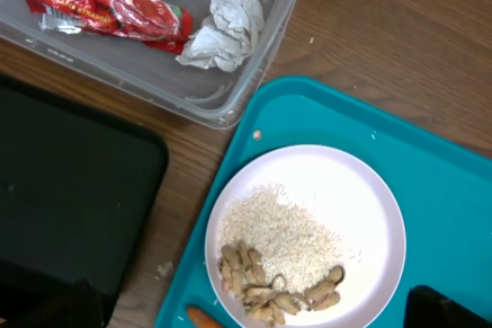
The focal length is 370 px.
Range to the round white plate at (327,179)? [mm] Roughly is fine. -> roughly 350 mm
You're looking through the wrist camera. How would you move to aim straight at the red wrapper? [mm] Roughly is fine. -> left: 140 mm / up: 63 mm
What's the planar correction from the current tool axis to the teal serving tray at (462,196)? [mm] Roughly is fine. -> right: 210 mm / down: 113 mm
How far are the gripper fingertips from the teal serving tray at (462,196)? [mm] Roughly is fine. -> roughly 344 mm
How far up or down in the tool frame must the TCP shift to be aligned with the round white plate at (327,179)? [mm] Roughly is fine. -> down: 90 mm
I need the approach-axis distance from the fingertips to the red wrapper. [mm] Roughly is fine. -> roughly 264 mm
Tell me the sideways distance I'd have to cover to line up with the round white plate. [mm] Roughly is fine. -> right: 69 mm
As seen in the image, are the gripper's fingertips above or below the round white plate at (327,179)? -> below
